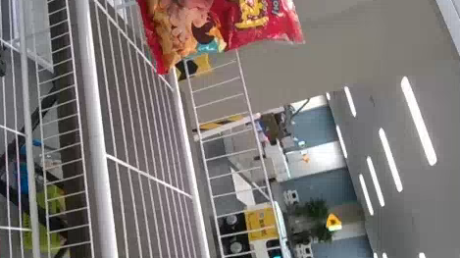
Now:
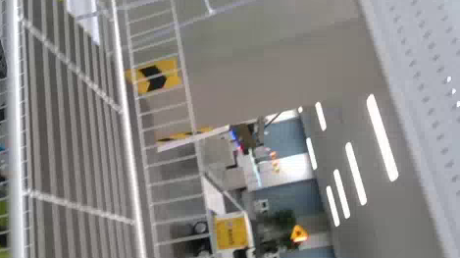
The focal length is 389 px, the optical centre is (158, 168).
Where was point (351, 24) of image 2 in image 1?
out of view
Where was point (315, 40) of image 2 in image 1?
[350, 19]
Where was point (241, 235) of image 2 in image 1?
[273, 226]
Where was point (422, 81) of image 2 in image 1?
out of view
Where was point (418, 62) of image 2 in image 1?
out of view
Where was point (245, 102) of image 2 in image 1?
[277, 88]
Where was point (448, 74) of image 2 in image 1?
out of view
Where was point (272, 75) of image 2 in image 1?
[305, 58]
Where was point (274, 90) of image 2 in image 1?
[307, 74]
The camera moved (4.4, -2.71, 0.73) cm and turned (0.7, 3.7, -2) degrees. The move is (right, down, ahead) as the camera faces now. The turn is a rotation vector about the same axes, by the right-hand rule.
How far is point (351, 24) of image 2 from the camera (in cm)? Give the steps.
In image 1: out of view, so can't triangulate
Depth by eye ≈ 154.2 cm
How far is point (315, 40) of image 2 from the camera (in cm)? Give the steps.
In image 1: (350, 19)
Lens distortion: small
Corrected for the turn = (350, 19) rotated by (-0.7, -3.7, 2) degrees = (324, 35)
Parallax in x = 324 − 315 = 9 px, too small to triangulate
Depth by eye ≈ 162.3 cm
